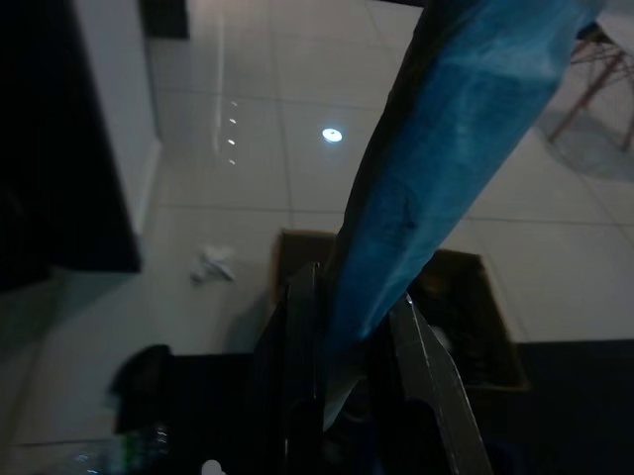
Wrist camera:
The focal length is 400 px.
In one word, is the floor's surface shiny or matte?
Shiny
Pick the nearer of the spot at (475, 190) and the spot at (173, 212).
the spot at (475, 190)
Quick one: depth of the spot at (434, 364)? No need to be exact.
68mm
Work out how far the blue shaft at pixel (436, 168) is from the camera's viewpoint. No need to be exact.
57mm
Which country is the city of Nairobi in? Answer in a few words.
Kenya
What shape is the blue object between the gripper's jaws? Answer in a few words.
Long and narrow
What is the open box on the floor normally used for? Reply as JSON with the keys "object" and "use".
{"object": "open box", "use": "holding or storing things"}
Is the spot at (123, 212) further away from the camera than the spot at (293, 164)?
no
